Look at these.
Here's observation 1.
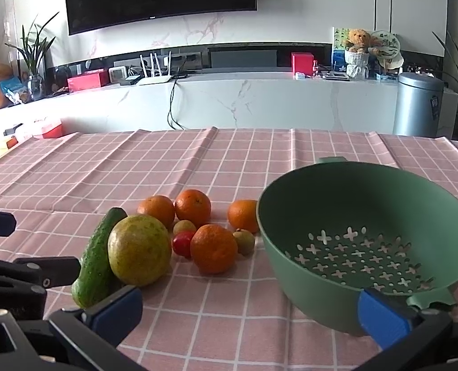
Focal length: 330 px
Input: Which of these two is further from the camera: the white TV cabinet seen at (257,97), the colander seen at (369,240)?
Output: white TV cabinet
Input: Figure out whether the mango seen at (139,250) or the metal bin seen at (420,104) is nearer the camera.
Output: mango
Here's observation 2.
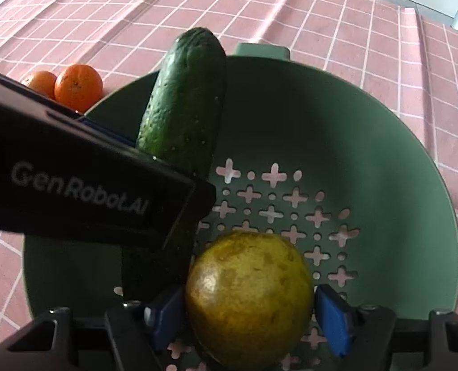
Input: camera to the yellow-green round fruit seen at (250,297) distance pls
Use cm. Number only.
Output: 11
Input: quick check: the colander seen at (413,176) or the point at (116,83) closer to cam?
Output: colander seen at (413,176)
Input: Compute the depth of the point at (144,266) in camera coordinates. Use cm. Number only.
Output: 15
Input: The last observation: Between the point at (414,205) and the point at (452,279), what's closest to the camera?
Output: point at (452,279)
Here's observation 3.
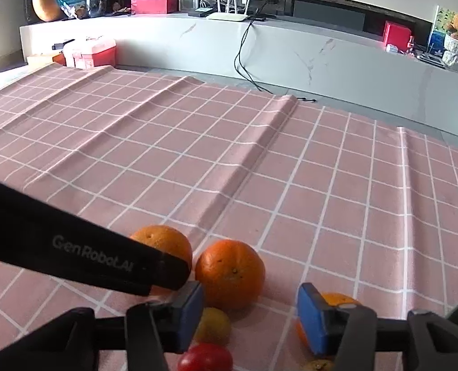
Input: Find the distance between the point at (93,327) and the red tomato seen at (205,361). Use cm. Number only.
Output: 9
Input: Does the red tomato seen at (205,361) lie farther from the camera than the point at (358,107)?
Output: No.
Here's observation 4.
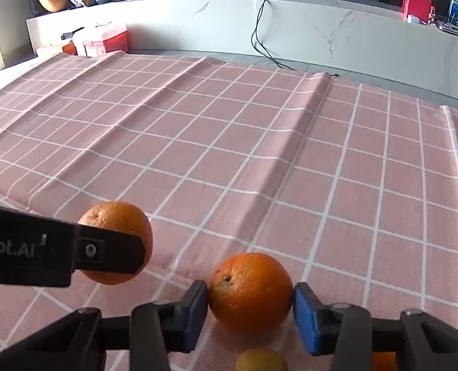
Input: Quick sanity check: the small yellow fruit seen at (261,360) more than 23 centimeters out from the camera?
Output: No.
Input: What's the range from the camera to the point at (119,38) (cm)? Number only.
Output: 172
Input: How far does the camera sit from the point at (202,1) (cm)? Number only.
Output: 149
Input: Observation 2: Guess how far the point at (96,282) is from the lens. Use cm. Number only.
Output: 16
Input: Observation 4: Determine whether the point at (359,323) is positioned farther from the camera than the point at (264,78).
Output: No.
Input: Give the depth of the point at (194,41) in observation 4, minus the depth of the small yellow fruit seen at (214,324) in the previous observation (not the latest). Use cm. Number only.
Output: 149
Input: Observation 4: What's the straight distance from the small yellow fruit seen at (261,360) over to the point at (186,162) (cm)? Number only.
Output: 19
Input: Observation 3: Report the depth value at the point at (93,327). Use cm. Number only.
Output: 8
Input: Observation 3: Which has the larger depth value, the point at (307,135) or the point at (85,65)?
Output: point at (85,65)
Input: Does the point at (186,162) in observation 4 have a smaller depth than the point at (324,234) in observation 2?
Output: No.
